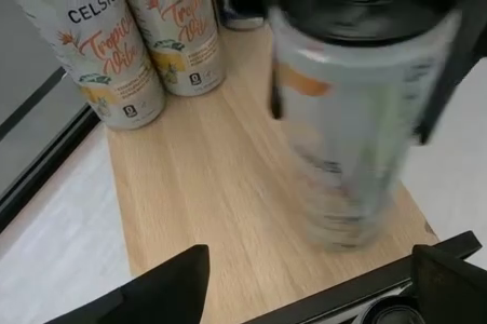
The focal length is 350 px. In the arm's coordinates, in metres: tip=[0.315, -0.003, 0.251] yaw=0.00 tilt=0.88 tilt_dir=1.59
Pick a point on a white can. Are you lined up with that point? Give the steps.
White can: pixel (354, 90)
Spot straight below the gripper: (299, 315)
Offset right in the image ≈ 0.013 m
Offset up in the image ≈ 0.035 m
Image right, in the arm's axes = (cos(yaw), sin(yaw)) = (cos(0.00), sin(0.00)) = (1.000, 0.000)
Image up, in the arm's axes = (-sin(yaw), cos(yaw)) = (0.000, 1.000)
Move = offset right × image right + offset up × image up = 0.013 × (1.000, 0.000) + 0.035 × (0.000, 1.000) = (0.013, 0.035) m
Goal = tip + move = (0.315, -0.003) + (0.013, 0.035) = (0.328, 0.032) m
Length of the move = √(0.013² + 0.035²) = 0.037 m
Lined up (within 0.02 m)? 0.037 ≥ 0.02, so no
